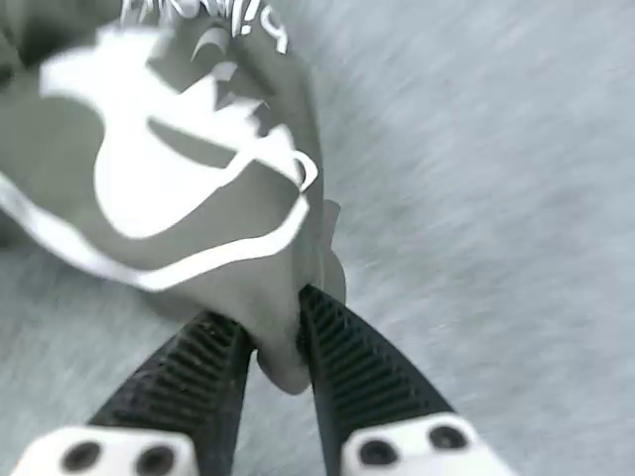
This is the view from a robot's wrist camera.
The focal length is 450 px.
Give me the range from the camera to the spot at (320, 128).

Approximately 25.4 centimetres

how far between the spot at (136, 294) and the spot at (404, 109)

Approximately 18.5 centimetres

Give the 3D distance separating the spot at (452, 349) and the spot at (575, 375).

Approximately 9.5 centimetres

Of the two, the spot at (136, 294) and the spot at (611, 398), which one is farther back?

The spot at (611, 398)

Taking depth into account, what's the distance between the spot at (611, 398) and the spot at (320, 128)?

Approximately 28.2 centimetres

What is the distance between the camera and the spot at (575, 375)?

Approximately 31.2 centimetres

